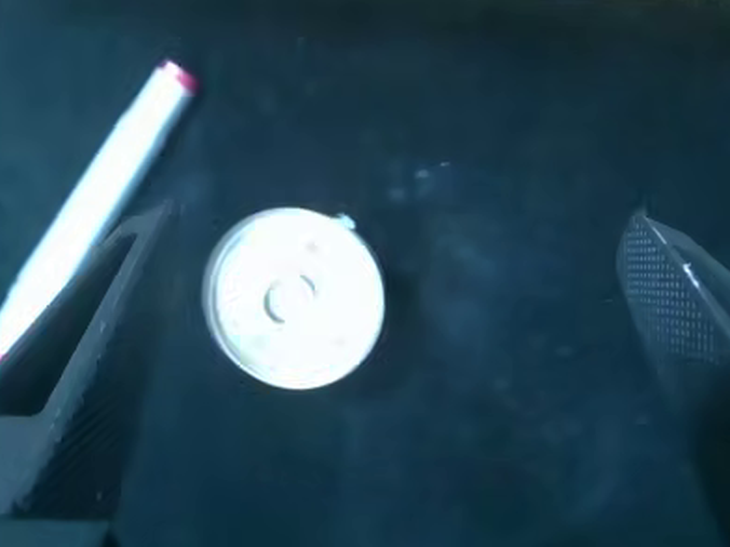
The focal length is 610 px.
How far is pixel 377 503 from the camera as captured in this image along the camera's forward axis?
10.47 inches

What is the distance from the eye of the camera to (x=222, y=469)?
0.272m

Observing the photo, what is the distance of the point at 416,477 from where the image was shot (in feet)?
0.862

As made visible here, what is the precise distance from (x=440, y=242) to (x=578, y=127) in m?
0.070

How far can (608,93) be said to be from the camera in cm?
23.5

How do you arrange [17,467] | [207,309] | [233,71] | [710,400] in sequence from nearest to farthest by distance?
[17,467] < [710,400] < [207,309] < [233,71]

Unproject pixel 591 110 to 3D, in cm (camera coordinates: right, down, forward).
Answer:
(8.9, -6.4, 23.6)

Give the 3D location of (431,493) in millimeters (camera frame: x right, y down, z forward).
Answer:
(28, 95, 263)

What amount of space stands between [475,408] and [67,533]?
0.209 meters

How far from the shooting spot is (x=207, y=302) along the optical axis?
228 millimetres

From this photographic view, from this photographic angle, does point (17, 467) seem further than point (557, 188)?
No

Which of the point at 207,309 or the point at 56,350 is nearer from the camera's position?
the point at 56,350

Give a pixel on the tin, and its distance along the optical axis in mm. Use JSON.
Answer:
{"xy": [295, 296], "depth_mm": 224}

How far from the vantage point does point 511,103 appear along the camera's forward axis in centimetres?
23.9

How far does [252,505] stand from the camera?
0.272m

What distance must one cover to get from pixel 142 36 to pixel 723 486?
0.256 metres

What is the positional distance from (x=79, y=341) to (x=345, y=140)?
17.3 cm

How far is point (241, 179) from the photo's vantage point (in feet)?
0.838
